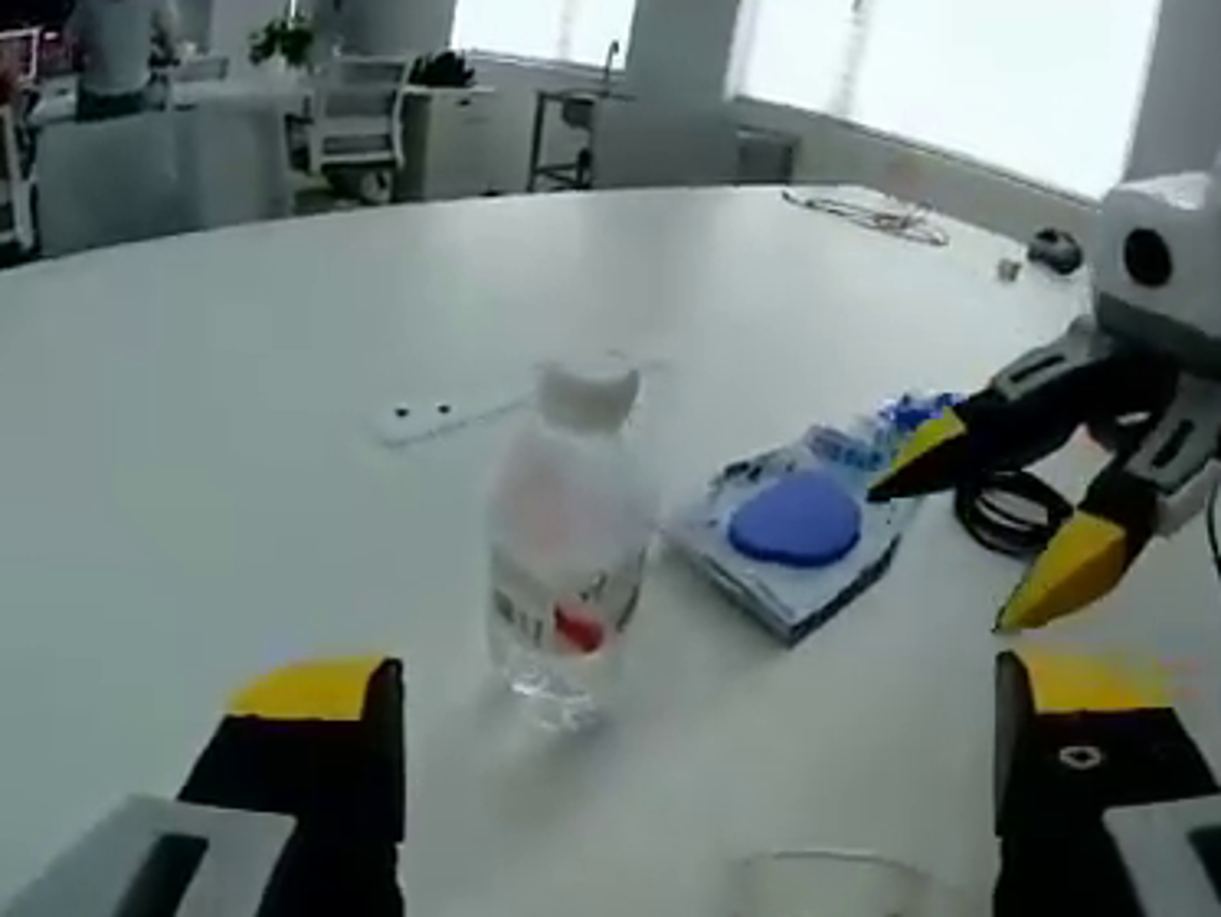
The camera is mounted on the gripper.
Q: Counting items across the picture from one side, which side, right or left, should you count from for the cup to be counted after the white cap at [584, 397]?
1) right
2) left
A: 2)
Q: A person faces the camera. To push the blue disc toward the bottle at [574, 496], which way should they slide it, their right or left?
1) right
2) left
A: 1)
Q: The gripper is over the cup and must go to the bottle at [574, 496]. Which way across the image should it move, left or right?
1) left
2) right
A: 1)
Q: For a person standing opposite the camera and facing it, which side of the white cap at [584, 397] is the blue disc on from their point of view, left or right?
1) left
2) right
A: 1)
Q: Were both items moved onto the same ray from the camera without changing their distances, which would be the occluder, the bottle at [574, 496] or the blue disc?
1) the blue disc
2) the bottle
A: 2)
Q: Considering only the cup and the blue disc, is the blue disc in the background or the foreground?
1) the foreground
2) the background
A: 2)
